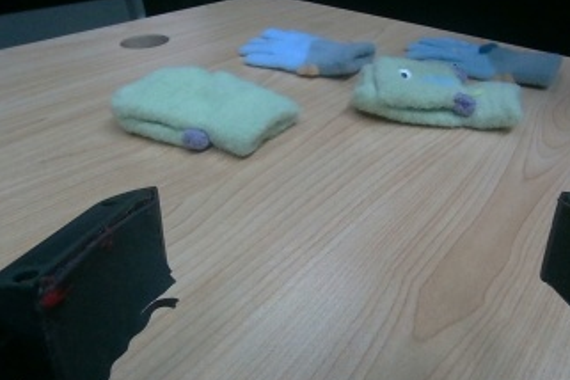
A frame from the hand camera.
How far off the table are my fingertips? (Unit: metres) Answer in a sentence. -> The tips are 0.052 m up.
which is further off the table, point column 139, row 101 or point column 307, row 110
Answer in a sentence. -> It's point column 139, row 101.
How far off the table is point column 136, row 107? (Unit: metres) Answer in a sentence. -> Its height is 0.019 m.
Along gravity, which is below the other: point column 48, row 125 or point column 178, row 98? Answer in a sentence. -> It's point column 48, row 125.
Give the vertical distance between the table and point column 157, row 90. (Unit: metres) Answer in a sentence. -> Its height is 0.024 m.
